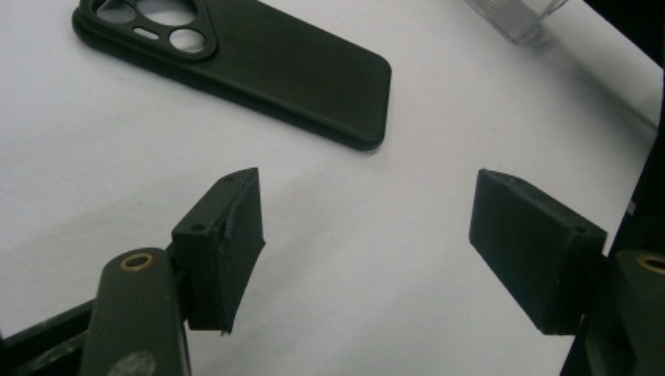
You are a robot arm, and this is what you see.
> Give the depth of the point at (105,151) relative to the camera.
approx. 14 cm
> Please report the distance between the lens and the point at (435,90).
approx. 25 cm
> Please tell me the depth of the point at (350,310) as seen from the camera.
approx. 15 cm
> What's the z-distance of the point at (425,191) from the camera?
approx. 20 cm
